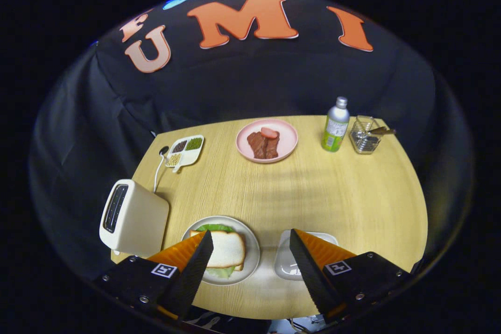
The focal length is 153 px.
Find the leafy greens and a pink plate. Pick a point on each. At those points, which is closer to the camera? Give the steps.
Leafy greens: at (214, 228), depth ≈ 33.9 cm
Pink plate: at (288, 138), depth ≈ 49.4 cm
Depths: 33.9 < 49.4
Closer: leafy greens
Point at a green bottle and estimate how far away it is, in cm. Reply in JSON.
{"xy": [335, 126], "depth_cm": 33.1}
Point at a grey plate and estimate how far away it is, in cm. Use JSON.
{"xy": [252, 240], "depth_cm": 31.0}
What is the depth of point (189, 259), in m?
0.09
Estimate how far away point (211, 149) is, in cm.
54.7
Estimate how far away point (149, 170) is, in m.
0.55
